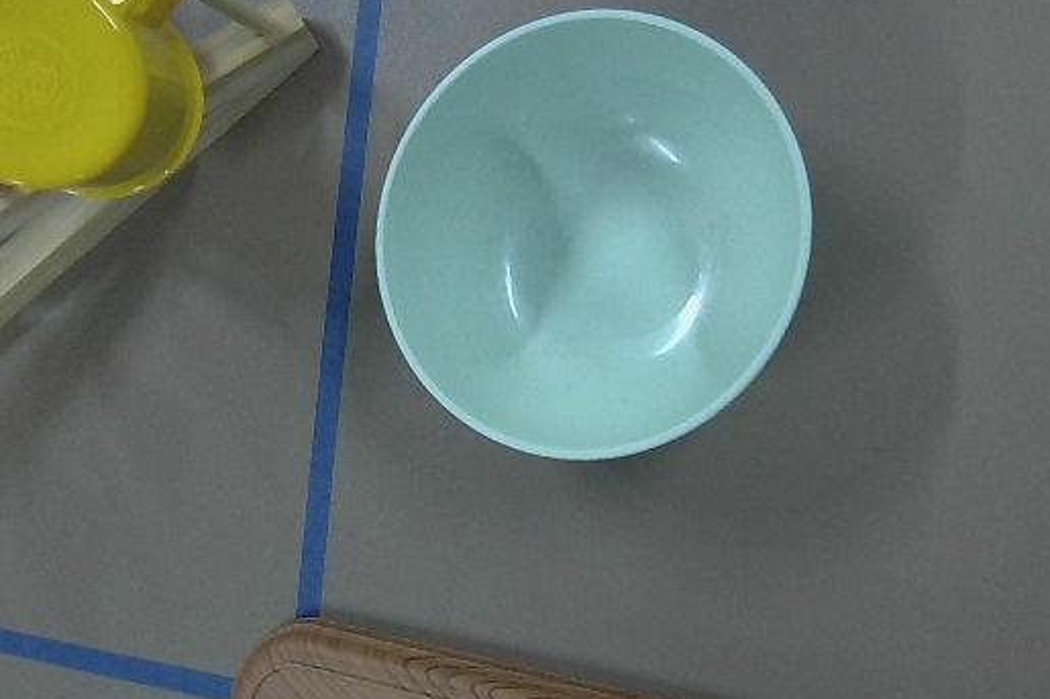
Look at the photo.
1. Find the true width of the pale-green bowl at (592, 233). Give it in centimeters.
Maybe 13.4 cm.
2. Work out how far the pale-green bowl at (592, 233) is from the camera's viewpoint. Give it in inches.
Maybe 13.2 in.
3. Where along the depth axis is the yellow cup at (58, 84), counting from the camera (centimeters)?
Close to 29.1 cm.
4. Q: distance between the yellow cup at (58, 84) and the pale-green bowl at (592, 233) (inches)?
6.9 in or so.
